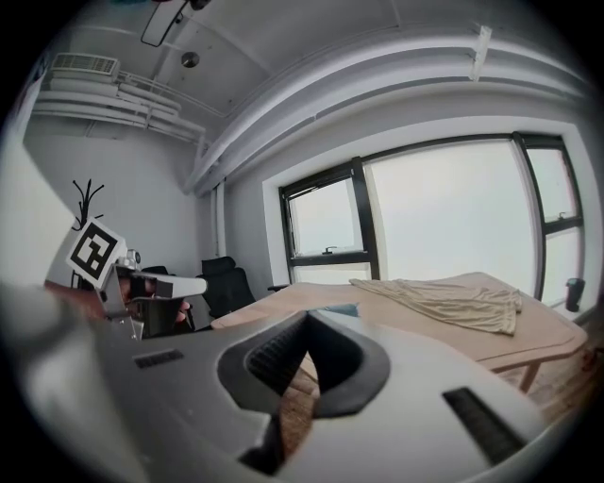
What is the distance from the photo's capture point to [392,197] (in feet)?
3.679

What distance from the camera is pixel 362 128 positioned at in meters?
0.884

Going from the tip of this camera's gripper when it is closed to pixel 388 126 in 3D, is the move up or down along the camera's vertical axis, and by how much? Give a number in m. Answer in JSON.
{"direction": "up", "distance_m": 0.862}

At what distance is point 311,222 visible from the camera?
61.25 inches

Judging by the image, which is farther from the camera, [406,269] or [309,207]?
[309,207]

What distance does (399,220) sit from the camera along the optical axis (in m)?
1.097

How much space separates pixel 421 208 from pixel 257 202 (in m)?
1.585

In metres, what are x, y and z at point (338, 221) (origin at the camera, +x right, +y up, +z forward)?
(0.327, 0.178, 1.395)

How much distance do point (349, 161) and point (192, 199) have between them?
214.2cm

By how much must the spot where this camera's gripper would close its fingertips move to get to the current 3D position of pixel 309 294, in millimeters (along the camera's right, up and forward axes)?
(30, -312, 790)

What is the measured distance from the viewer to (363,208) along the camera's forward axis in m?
1.170

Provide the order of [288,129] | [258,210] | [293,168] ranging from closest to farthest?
[288,129] → [293,168] → [258,210]

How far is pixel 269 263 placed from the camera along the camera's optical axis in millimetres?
1395

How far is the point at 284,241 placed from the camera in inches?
63.80

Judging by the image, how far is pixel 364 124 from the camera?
870mm

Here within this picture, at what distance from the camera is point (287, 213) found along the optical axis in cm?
164.0

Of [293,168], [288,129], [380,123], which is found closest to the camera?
[380,123]

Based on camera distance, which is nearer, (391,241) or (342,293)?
(342,293)

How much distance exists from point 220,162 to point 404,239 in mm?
1987

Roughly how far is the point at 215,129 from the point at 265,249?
2.194 m

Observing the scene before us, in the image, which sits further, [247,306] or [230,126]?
[230,126]

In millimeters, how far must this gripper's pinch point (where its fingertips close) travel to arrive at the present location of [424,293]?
765

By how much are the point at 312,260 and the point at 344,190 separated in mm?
796

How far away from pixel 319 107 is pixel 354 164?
1.933ft

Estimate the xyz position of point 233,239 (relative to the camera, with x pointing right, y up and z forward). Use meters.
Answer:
(-0.943, -0.002, 1.753)

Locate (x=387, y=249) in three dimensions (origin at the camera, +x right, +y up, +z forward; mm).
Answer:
(723, -93, 1160)

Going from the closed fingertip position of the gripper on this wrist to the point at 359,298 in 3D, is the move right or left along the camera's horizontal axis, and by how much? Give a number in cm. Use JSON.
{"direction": "right", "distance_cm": 29.5}
